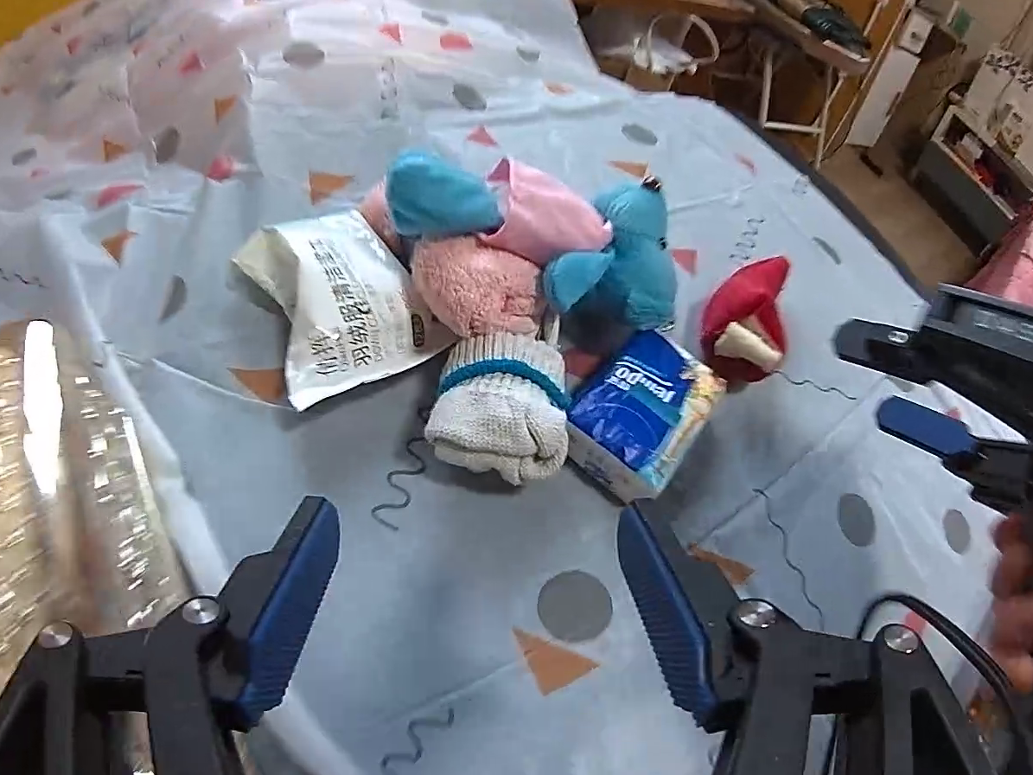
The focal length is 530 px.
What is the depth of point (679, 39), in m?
0.869
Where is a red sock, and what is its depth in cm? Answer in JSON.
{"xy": [745, 313], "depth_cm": 25.4}
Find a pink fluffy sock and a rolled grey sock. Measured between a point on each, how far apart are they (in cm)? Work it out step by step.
Pink fluffy sock: pixel (472, 297), depth ≈ 21.4 cm
Rolled grey sock: pixel (495, 416), depth ≈ 19.9 cm
Difference in the image plane ≈ 4.7 cm
Depth difference = 21.4 - 19.9 = 1.5 cm
Straight-line distance = √(difference in the image plane² + depth difference²) = √(4.7² + 1.5²) = 4.9 cm
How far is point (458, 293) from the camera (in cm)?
21.5
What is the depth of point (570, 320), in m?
0.284
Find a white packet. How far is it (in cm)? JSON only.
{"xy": [343, 313], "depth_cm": 22.7}
